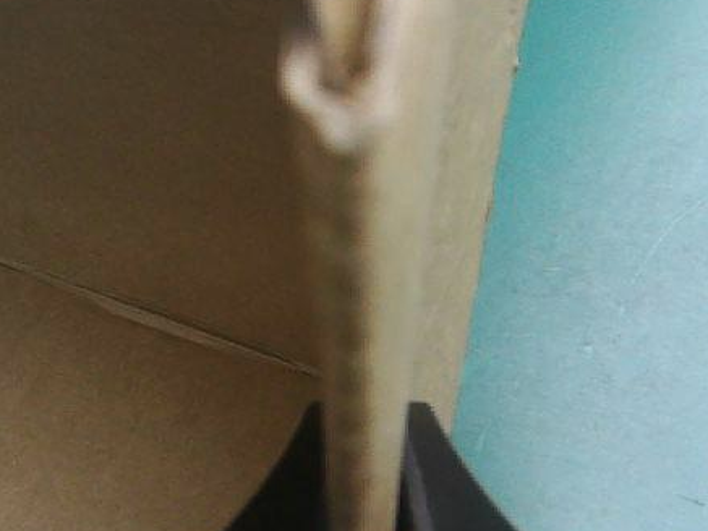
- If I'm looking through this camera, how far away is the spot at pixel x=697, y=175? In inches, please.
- 10 inches.
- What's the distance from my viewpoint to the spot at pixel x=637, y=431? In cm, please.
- 22 centimeters.
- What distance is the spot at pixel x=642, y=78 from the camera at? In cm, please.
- 29 centimeters.
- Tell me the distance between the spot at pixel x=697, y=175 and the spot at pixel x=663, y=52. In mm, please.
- 56 millimeters.
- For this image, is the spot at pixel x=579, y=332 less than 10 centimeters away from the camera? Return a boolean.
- False
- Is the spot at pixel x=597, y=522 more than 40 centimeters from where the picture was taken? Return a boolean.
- False
